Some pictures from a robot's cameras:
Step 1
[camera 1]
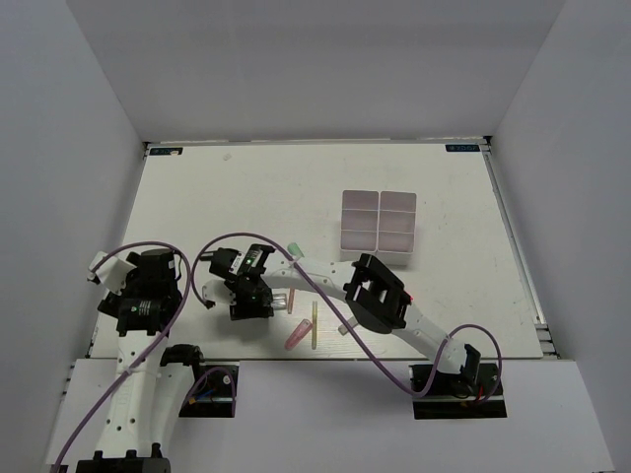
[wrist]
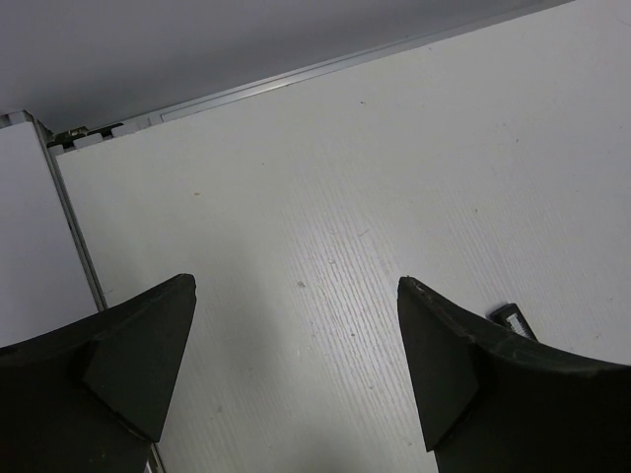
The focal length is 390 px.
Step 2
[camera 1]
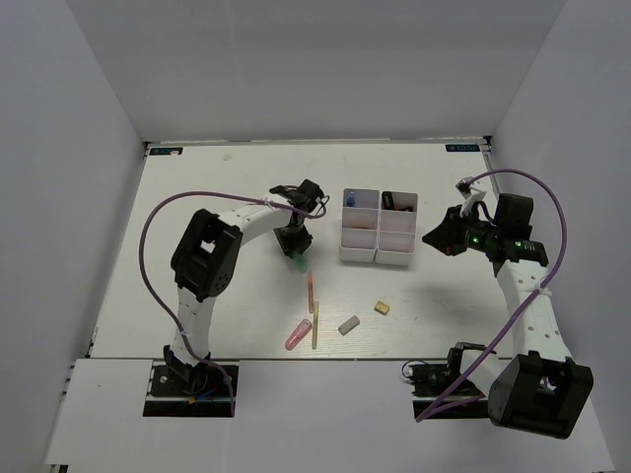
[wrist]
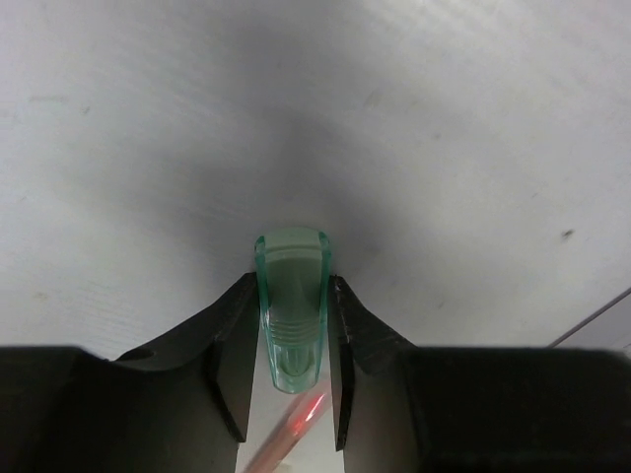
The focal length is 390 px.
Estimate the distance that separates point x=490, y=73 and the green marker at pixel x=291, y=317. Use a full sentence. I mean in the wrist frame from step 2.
The direct distance between point x=490, y=73 and the green marker at pixel x=291, y=317 works out to 0.101 m.
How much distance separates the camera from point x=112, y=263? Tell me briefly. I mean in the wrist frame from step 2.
Measured from the camera, point x=112, y=263 is 0.146 m away.
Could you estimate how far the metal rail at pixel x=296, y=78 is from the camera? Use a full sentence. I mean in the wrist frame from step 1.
The depth of the metal rail at pixel x=296, y=78 is 0.322 m.
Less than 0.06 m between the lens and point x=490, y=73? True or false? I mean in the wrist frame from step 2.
false
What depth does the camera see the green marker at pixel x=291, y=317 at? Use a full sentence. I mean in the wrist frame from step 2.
The estimated depth of the green marker at pixel x=291, y=317 from the camera is 0.142 m.
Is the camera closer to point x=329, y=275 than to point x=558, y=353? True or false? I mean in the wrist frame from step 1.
false
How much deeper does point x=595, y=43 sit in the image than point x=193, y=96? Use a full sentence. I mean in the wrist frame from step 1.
Point x=595, y=43 is more remote from the camera than point x=193, y=96 by 0.058 m.
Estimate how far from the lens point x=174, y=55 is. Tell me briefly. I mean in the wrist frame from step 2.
The distance between the lens and point x=174, y=55 is 0.106 m.
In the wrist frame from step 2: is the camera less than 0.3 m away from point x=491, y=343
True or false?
true
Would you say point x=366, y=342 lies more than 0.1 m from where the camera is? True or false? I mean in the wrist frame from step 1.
true
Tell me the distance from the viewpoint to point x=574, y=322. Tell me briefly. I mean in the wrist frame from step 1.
The picture puts point x=574, y=322 at a depth of 0.321 m.
